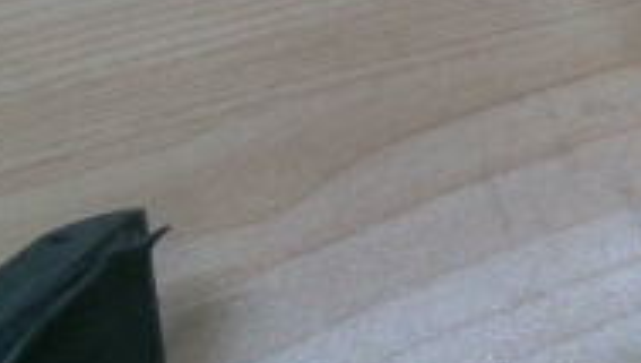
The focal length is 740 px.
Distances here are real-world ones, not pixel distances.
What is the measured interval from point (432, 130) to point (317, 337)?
0.04m

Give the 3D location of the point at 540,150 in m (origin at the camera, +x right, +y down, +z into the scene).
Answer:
(0.034, -0.005, 0.109)

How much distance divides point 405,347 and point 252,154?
3.8 centimetres

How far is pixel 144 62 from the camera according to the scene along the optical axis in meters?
0.13

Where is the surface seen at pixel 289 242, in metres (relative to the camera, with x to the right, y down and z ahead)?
(-0.004, 0.009, 0.108)

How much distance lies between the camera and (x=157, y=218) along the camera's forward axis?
0.11m

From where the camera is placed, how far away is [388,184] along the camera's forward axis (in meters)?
0.11

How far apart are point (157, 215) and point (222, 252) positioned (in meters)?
0.01

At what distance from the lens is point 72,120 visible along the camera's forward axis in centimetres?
12.3

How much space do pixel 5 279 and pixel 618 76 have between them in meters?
0.09

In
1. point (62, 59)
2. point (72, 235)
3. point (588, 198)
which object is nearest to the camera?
point (72, 235)

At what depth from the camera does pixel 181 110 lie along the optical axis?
12.1 cm

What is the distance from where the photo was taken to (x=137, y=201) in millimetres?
115

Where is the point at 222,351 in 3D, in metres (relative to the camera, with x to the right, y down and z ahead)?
(-0.013, 0.023, 0.102)

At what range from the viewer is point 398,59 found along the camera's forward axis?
0.394 ft

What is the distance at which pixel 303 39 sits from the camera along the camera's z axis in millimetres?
125

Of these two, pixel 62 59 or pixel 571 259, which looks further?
pixel 62 59

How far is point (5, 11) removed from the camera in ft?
0.45

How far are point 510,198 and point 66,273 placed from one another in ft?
0.20

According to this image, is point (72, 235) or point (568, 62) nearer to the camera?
point (72, 235)

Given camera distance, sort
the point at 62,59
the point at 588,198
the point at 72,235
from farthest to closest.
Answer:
1. the point at 62,59
2. the point at 588,198
3. the point at 72,235

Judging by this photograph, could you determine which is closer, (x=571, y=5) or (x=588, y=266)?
(x=588, y=266)

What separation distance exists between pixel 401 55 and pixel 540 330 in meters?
0.05
